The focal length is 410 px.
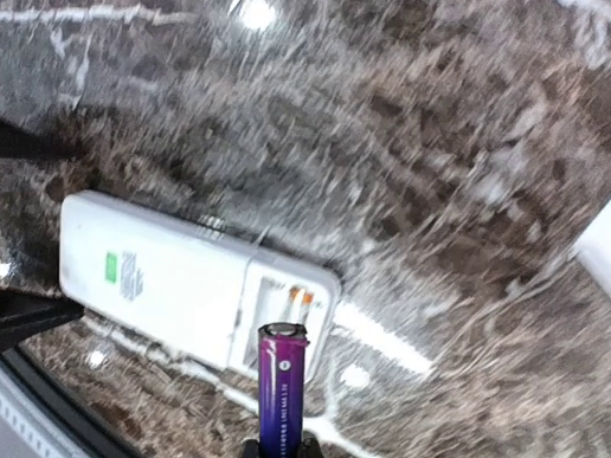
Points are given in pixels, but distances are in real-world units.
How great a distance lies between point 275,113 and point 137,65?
2.82 inches

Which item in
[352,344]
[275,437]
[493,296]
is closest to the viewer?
[275,437]

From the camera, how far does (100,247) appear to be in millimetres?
170

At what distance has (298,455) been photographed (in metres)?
0.08

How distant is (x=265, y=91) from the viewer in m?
0.15

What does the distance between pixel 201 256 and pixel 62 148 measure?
0.09 meters

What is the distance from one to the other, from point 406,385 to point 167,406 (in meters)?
0.13

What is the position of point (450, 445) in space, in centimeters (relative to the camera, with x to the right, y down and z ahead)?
(7.0, 10.1, 16.5)

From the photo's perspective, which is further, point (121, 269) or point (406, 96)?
point (121, 269)

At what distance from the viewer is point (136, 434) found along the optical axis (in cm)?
22.1

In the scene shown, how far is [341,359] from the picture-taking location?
169 mm

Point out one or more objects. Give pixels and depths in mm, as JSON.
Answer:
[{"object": "purple cylindrical battery", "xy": [283, 404], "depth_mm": 80}]

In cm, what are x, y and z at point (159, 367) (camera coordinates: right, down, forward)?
(-7.8, 7.4, 20.0)

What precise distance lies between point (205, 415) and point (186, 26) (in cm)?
19.4

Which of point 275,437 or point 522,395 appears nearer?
point 275,437

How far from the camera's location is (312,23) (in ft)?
0.47

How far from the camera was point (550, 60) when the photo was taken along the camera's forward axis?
0.401 ft

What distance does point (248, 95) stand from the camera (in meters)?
0.15
